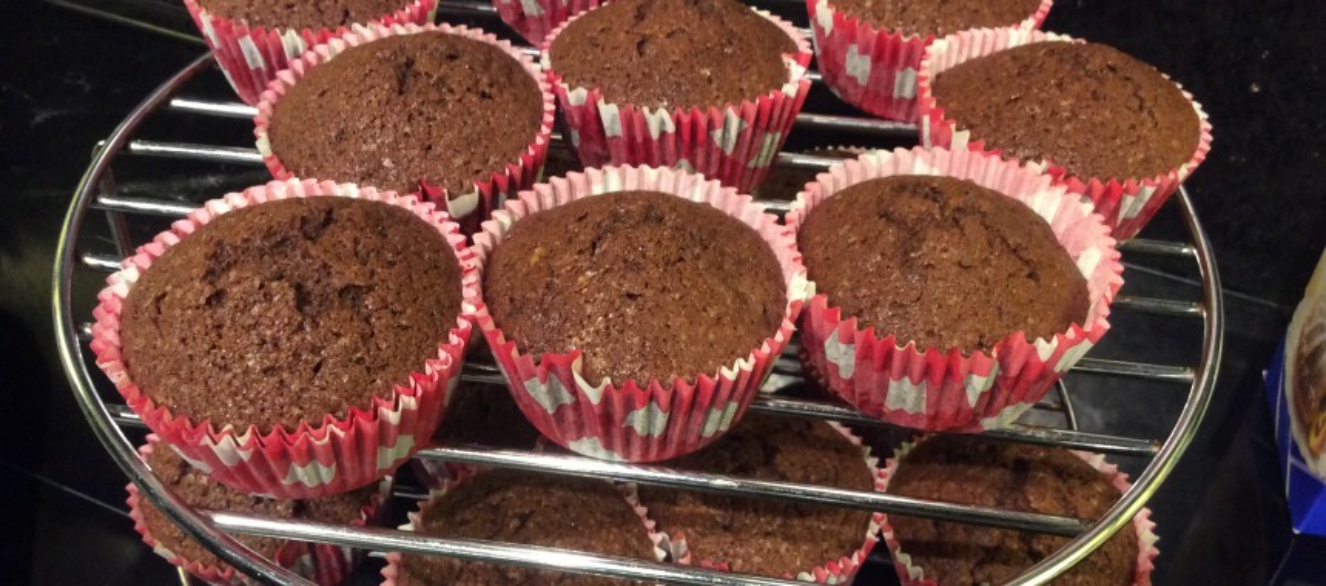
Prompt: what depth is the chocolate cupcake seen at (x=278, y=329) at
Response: 9.7 inches.

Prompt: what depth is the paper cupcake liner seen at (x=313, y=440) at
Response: 9.5 inches.

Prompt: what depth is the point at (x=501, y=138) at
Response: 11.8 inches.

